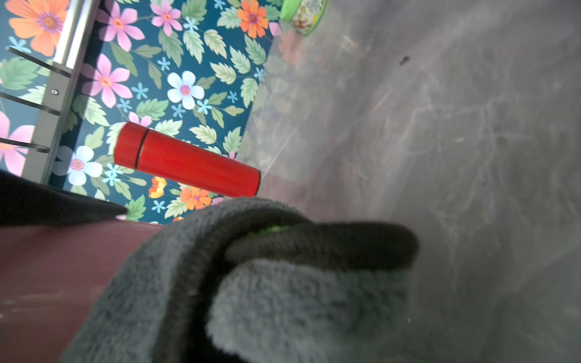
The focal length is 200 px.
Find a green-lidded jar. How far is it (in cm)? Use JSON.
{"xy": [301, 13], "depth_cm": 33.9}
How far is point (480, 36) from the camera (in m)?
0.125
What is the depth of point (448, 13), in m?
0.147
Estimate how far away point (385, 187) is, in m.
0.155
